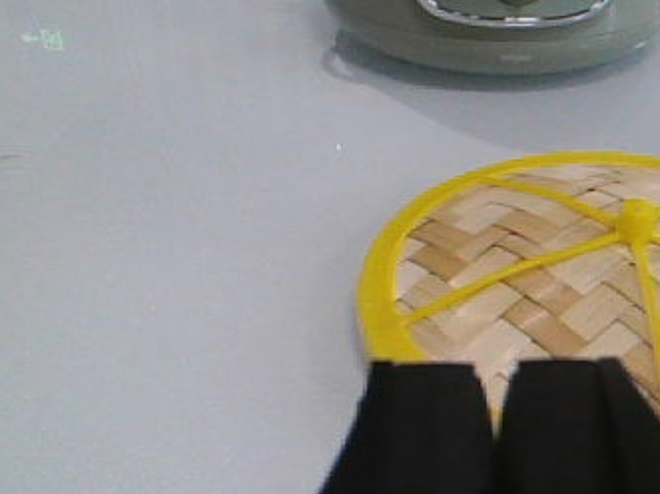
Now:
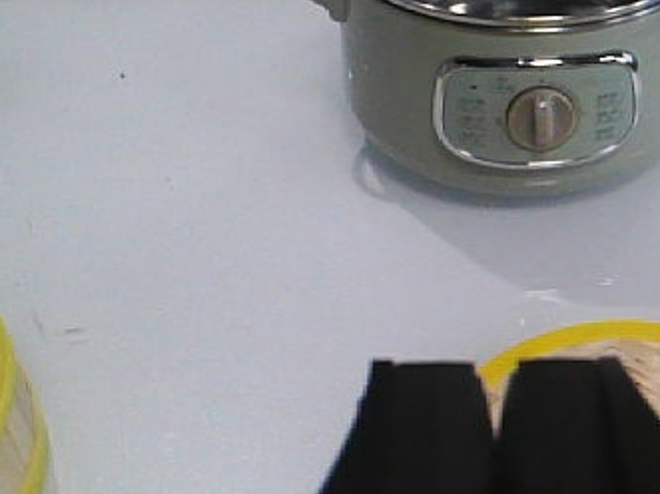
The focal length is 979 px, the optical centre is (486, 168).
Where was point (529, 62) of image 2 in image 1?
out of view
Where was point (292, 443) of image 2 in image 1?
[239, 245]
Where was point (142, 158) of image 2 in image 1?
[102, 45]
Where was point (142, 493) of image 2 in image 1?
[67, 277]
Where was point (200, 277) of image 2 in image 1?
[152, 127]
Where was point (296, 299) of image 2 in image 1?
[253, 145]
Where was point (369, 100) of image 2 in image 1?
out of view
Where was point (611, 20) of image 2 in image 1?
out of view
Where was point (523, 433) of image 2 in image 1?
on the gripper
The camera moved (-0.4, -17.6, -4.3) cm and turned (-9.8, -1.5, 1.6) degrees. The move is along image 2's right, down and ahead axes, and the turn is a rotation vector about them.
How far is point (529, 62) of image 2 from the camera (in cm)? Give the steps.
In image 1: out of view, so can't triangulate
Estimated depth ≈ 54.8 cm
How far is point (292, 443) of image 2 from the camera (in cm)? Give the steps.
In image 1: (239, 245)
Lens distortion: small
With the camera's turn undone = (239, 245) rotated by (9.8, 1.5, -1.6) degrees = (266, 84)
Parallax in y = 84 − 443 = -359 px
Pixels from centre = 84 − 168 = -84 px
Depth = (focal length × move down − pixels from centre × move ahead) ÷ parallax = (979 × (-17.6) − (-84) × (-4.3)) ÷ (-359) = (-17230.4 − 361.2) ÷ (-359) = -17591.6 ÷ (-359) = 49.0 cm
